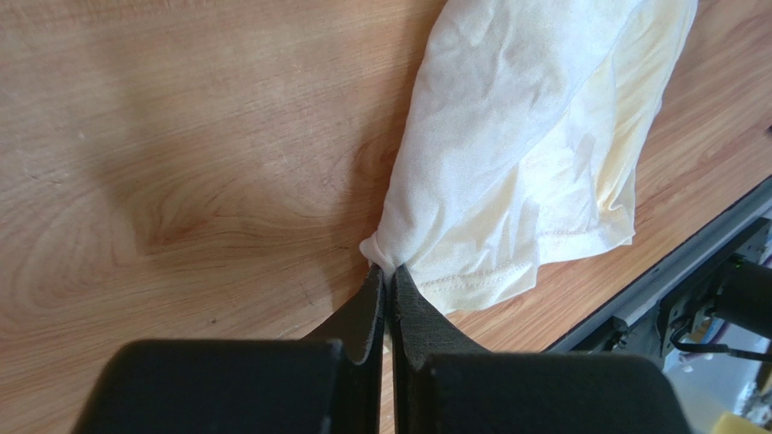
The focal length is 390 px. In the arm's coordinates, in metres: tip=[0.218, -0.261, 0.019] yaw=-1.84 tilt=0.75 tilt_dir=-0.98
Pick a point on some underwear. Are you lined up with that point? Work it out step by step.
Underwear: at (507, 135)
Where the gripper would land, going straight down: (373, 258)
Gap right in the picture ≈ 0.051 m
Gap up in the picture ≈ 0.048 m
Picture right, in the arm's axes = (cos(yaw), sin(yaw)) = (cos(-1.84), sin(-1.84)) = (-0.266, -0.964)
Picture up, in the arm's axes = (-sin(yaw), cos(yaw)) = (0.964, -0.266)
Move = gap right × picture right + gap up × picture up = 0.051 × (-0.266, -0.964) + 0.048 × (0.964, -0.266) = (0.033, -0.062) m
New position = tip + move = (0.218, -0.261) + (0.033, -0.062) = (0.251, -0.323) m
Length of the move = √(0.033² + (-0.062)²) = 0.070 m
Lined up (within 0.02 m)? 0.070 ≥ 0.02, so no
